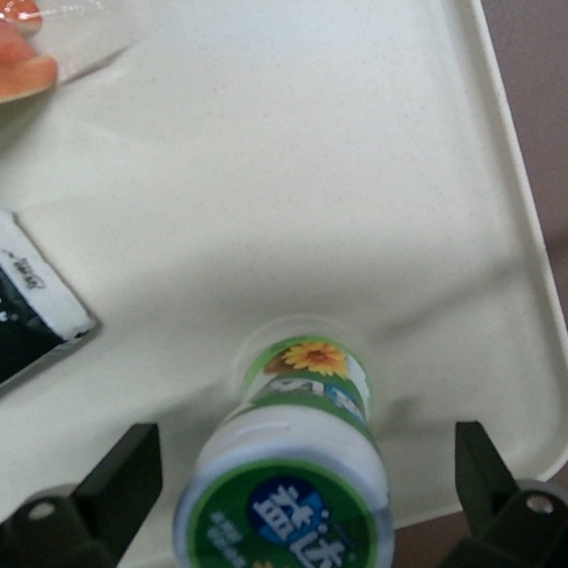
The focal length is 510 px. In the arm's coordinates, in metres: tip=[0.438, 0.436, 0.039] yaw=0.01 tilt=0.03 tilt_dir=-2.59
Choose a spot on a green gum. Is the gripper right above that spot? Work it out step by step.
Green gum: pixel (290, 497)
Where the gripper would land: (312, 427)
Gap right in the image ≈ -0.002 m
Gap up in the image ≈ 0.002 m
Image right, in the arm's axes = (cos(yaw), sin(yaw)) = (cos(0.01), sin(0.01)) = (1.000, 0.010)
Image up, in the arm's axes = (-sin(yaw), cos(yaw)) = (-0.010, 1.000)
Move = gap right × image right + gap up × image up = -0.002 × (1.000, 0.010) + 0.002 × (-0.010, 1.000) = (-0.002, 0.002) m
New position = tip + move = (0.438, 0.436) + (-0.002, 0.002) = (0.436, 0.438) m
Length of the move = √((-0.002)² + 0.002²) = 0.003 m
Lined up (within 0.02 m)? 0.003 < 0.02, so yes
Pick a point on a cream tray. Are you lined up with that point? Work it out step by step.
Cream tray: pixel (311, 134)
Where the gripper would land: (312, 427)
Gap right in the image ≈ -0.002 m
Gap up in the image ≈ 0.092 m
Image right, in the arm's axes = (cos(yaw), sin(yaw)) = (cos(0.01), sin(0.01)) = (1.000, 0.010)
Image up, in the arm's axes = (-sin(yaw), cos(yaw)) = (-0.010, 1.000)
Move = gap right × image right + gap up × image up = -0.002 × (1.000, 0.010) + 0.092 × (-0.010, 1.000) = (-0.003, 0.092) m
New position = tip + move = (0.438, 0.436) + (-0.003, 0.092) = (0.435, 0.528) m
Length of the move = √((-0.003)² + 0.092²) = 0.092 m
Lined up (within 0.02 m)? 0.092 ≥ 0.02, so no
